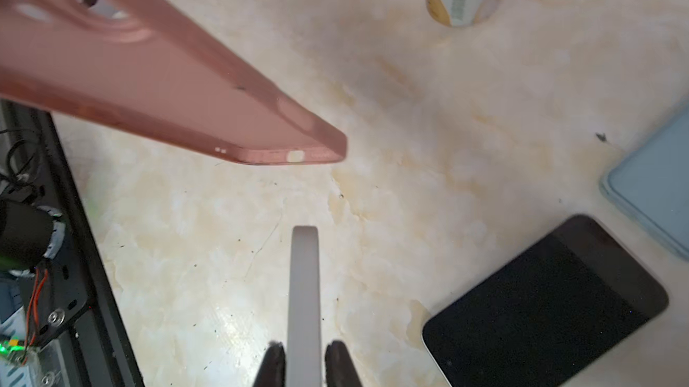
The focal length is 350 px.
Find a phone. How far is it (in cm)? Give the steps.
Location: (510, 341)
Edge pixels: (450, 384), (629, 255)
Size in pixels = sqrt((629 - 450)^2 + (384 - 255)^2) = 221 px
True size: about 14.4 cm
Distance = focal length * true size / size in pixels = 350 * 14.4 / 221 = 22.8 cm
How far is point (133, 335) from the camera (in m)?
0.325
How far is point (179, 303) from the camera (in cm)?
32.3
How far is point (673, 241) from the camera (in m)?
0.232
